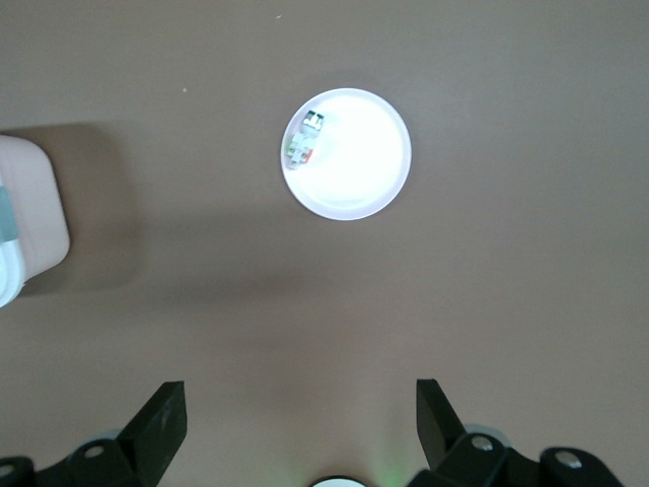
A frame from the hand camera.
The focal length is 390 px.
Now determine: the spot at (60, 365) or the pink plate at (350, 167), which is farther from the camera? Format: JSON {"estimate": "spot at (60, 365)"}
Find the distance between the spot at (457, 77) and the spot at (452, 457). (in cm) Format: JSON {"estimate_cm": 55.2}
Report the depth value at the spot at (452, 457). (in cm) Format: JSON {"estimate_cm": 10.0}
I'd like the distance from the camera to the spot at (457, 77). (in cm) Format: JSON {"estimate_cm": 54.6}
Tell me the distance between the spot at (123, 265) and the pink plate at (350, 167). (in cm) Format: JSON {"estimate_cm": 38.9}
